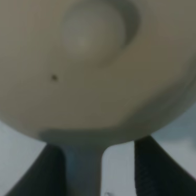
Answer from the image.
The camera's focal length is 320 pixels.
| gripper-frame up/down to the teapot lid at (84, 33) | 52 millimeters up |
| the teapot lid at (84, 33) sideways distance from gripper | 3 millimeters to the left |
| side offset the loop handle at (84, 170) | 3 millimeters to the left |
